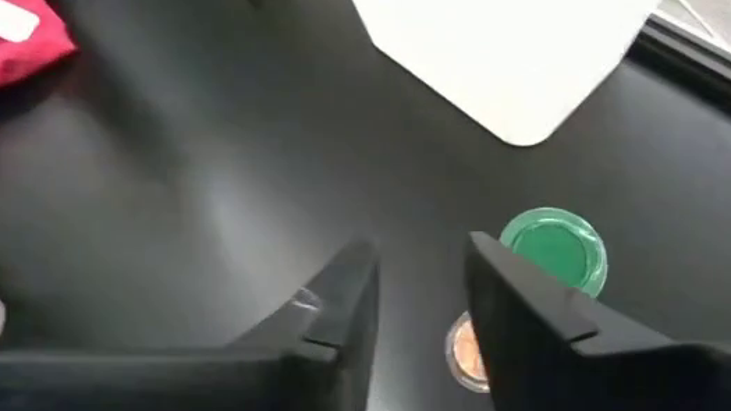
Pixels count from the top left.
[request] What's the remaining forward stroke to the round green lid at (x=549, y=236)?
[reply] 7.4 centimetres
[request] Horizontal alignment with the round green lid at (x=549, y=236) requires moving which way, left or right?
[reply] Right
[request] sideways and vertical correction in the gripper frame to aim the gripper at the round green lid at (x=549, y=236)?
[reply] 5.7 centimetres to the right; 3.4 centimetres down
